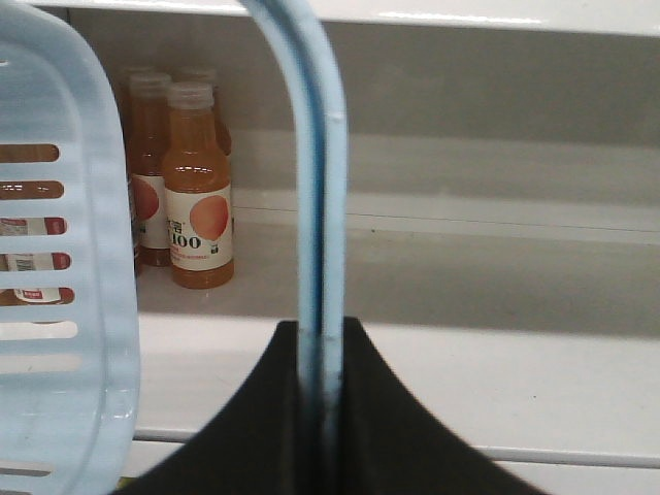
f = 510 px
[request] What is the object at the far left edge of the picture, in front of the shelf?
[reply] It is a light blue plastic object with horizontal slots, resembling the side of a basket.
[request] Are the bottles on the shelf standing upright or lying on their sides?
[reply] Standing upright
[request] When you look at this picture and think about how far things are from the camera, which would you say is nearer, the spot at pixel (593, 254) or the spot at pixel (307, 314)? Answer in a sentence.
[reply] Weighing the spot at pixel (593, 254) against the spot at pixel (307, 314) for camera distance, the nearer is the spot at pixel (307, 314).
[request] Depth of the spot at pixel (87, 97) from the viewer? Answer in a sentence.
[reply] The spot at pixel (87, 97) lies at roughly 22.3 cm from the camera.
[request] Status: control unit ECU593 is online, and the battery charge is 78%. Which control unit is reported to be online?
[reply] The control unit reported to be online is ECU593.
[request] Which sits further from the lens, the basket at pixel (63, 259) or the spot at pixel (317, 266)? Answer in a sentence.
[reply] Given the spot at pixel (317, 266) and the basket at pixel (63, 259), the farther one from the lens is the basket at pixel (63, 259).
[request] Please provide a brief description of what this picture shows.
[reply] The picture shows a mostly empty pale shelf with several bottles of orange-brown liquid at the left, partly hidden by a light blue slotted plastic object, with a light blue curved band and a dark gripper in the foreground.
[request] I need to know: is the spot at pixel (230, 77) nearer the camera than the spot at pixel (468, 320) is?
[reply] No
